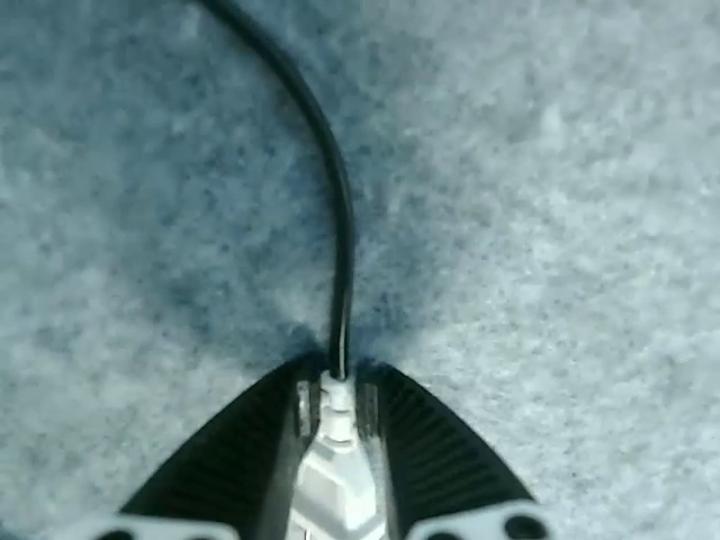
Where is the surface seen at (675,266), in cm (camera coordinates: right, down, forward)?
(6.8, -0.1, 11.4)

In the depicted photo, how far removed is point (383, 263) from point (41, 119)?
2.83 inches

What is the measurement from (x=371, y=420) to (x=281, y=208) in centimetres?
5.1

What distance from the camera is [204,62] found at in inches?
3.69

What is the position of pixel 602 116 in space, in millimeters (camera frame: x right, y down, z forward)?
(45, -30, 100)

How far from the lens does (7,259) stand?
10.7cm

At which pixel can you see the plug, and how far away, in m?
(331,473), 0.122 m

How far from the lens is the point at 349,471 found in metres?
0.122

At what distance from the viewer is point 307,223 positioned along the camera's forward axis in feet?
0.349

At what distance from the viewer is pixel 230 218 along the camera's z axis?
0.105m

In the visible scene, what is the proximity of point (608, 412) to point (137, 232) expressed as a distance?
0.391ft

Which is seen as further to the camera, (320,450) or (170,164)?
(320,450)

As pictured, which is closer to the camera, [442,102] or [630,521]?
[442,102]

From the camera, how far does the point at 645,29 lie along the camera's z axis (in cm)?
9.4

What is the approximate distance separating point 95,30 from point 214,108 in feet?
0.078

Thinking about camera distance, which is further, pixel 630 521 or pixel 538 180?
pixel 630 521

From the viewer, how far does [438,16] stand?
0.092 metres

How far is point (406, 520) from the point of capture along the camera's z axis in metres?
0.080
